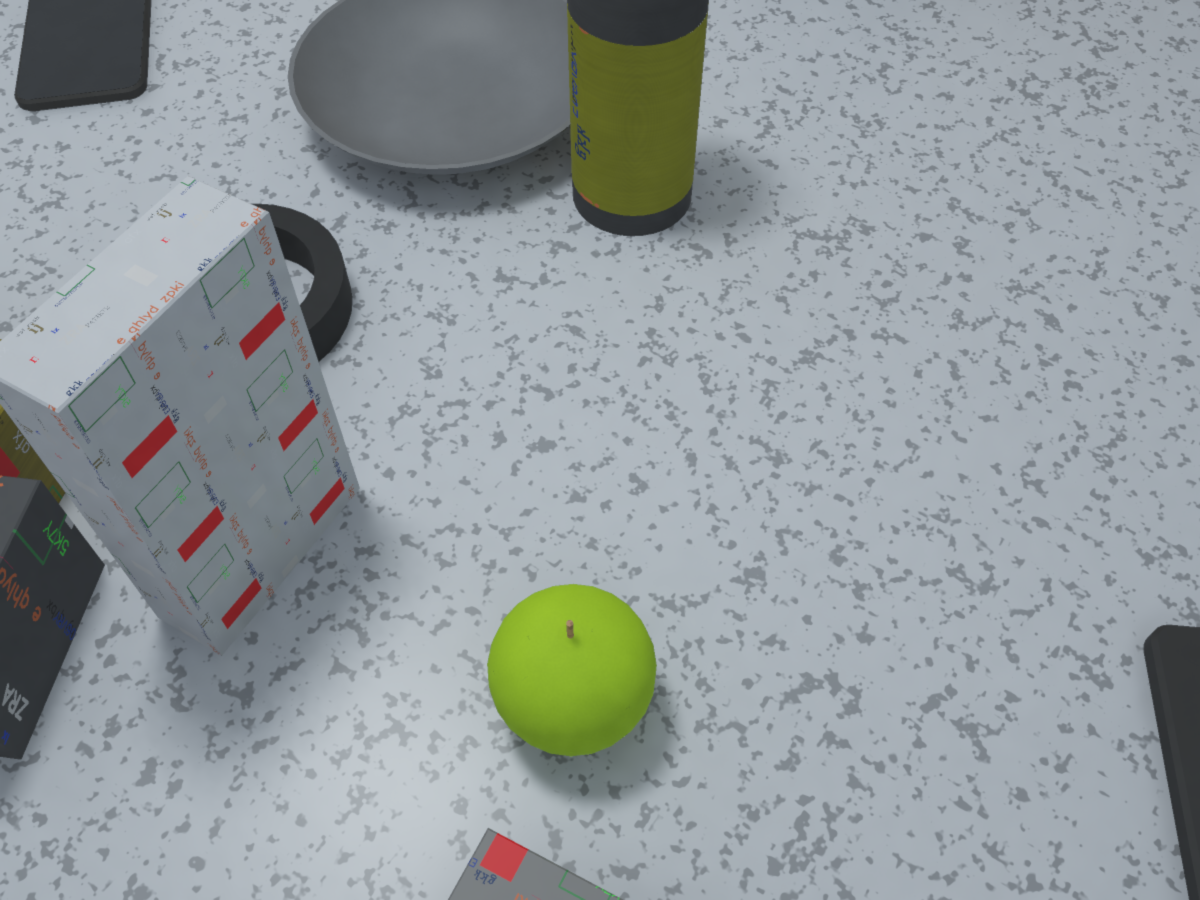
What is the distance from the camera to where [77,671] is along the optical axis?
465mm

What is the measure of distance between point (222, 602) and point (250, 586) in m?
0.02

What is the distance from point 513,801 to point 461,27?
47.1cm

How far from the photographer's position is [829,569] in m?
0.49

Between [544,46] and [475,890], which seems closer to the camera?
[475,890]

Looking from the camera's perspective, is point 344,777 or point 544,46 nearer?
point 344,777

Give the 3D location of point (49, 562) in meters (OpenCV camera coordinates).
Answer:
(-0.218, 0.045, 0.448)

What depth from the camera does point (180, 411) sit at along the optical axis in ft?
1.23

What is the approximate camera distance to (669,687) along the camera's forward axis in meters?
0.46

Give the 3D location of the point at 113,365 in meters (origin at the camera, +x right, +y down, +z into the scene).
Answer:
(-0.146, -0.025, 0.339)

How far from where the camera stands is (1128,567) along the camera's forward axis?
19.35 inches

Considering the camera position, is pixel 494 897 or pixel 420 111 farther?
pixel 420 111

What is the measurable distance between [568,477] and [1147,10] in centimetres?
50.4

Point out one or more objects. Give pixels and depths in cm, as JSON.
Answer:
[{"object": "box", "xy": [186, 410], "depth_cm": 37.9}]

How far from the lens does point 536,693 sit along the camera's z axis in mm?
404

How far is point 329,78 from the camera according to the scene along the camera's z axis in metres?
0.65

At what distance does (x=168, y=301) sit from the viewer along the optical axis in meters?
0.35

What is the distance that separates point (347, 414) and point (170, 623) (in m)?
0.13
